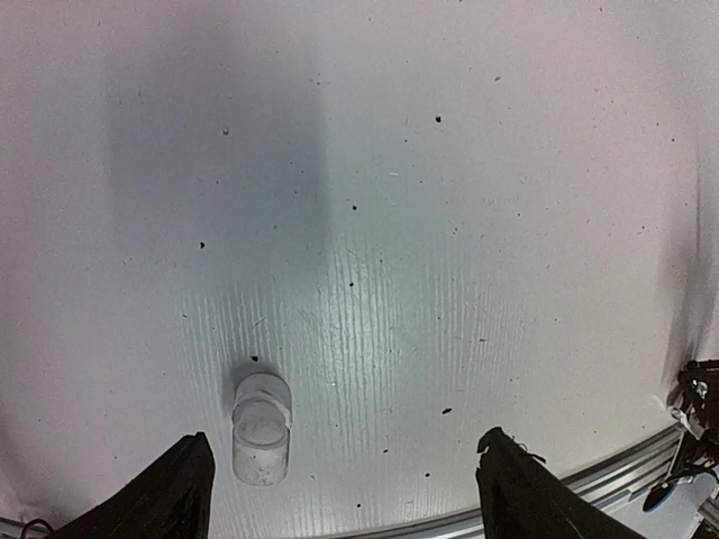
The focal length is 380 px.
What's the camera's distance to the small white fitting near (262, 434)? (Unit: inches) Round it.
8 in
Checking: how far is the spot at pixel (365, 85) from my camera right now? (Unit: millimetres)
216 mm
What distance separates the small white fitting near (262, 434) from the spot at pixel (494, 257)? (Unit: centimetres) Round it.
19 cm
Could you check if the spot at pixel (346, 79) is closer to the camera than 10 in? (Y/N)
Y
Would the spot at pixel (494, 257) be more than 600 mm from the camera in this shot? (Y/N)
N
